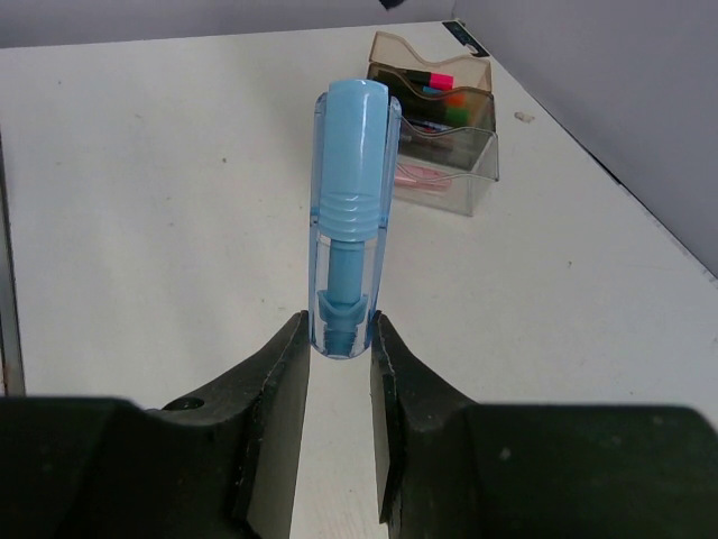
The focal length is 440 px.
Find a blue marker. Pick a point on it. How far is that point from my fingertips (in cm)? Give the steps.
Where the fingertips would meet: pixel (340, 325), depth ≈ 14.9 cm
Blue marker: pixel (357, 120), depth ≈ 12.9 cm
Ahead = object depth − fingertip depth = 12.9 − 14.9 = -2.0 cm
Right of the fingertips ≈ 0.6 cm
Down from the fingertips ≈ -6.2 cm
Distance = √(ahead² + right² + down²) = √((-2.0)² + 0.6² + (-6.2)²) = 6.5 cm
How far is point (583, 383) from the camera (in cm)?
41.7
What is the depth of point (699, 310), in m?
0.499
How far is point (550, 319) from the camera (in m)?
0.453
